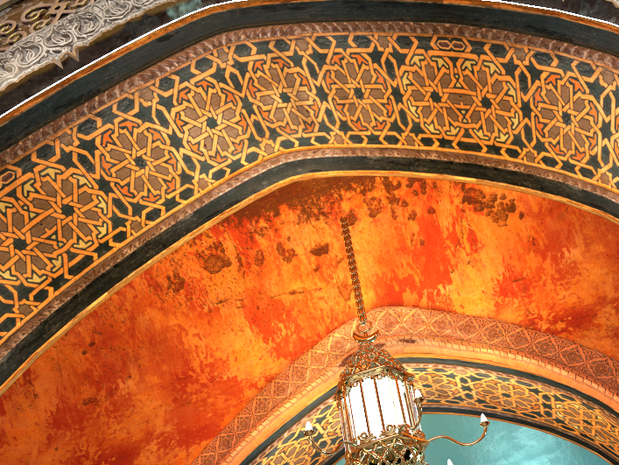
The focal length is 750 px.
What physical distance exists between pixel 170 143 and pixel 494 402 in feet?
11.9

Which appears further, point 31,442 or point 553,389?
point 31,442

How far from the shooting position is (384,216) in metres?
5.79

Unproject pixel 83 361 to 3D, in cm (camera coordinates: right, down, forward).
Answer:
(-173, 103, 627)

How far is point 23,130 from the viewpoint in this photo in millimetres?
3477

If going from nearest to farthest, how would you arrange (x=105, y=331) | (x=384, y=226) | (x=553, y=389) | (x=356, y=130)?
(x=356, y=130), (x=553, y=389), (x=384, y=226), (x=105, y=331)

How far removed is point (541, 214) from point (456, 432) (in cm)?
265

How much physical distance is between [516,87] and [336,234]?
279 cm

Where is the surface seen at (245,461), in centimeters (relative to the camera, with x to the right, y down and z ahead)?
(-45, 173, 573)

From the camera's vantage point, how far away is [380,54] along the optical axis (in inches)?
136

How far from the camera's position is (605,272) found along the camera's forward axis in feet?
18.2

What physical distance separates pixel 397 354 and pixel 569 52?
11.0ft

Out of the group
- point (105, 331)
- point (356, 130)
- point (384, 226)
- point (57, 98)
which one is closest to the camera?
point (57, 98)

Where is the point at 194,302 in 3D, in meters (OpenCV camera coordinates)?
(-0.87, 0.56, 6.11)

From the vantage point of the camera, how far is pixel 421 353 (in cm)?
571

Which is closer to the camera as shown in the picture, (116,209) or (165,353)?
(116,209)

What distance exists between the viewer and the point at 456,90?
11.3ft

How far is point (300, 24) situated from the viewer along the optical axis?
3477 millimetres

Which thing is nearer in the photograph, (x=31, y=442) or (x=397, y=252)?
(x=397, y=252)

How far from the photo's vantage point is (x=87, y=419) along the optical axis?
6.23 metres

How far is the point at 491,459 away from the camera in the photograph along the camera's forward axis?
25.8 ft

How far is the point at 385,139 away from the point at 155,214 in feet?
4.06

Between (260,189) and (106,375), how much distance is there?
2.71 meters
